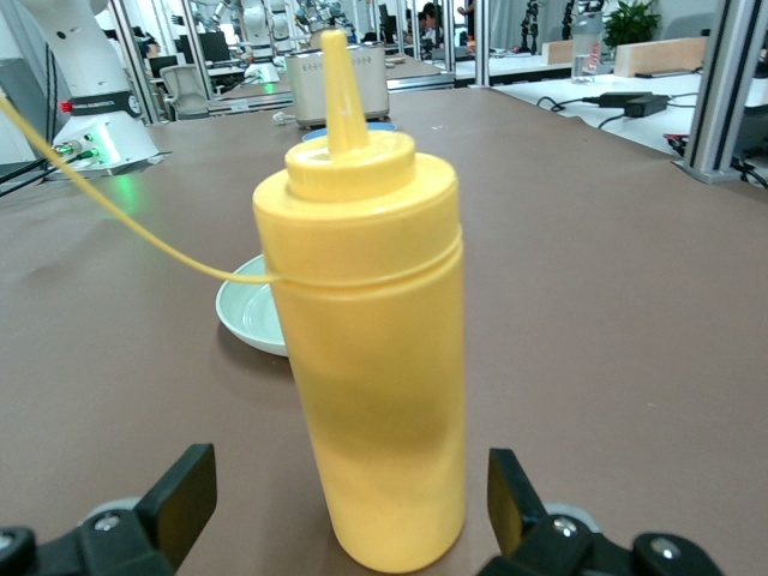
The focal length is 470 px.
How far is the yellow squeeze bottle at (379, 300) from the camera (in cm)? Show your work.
True span ≈ 5.7 cm
Opposite edges: (277, 310), (462, 293)
Span in the image = √((462 − 277)² + (310 − 293)²) = 186 px
Distance from the camera = focal length × true span ÷ span in the image = 470 × 5.7 ÷ 186 = 14.4 cm
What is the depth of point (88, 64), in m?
0.922
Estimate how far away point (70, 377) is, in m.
0.346
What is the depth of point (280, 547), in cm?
21.3
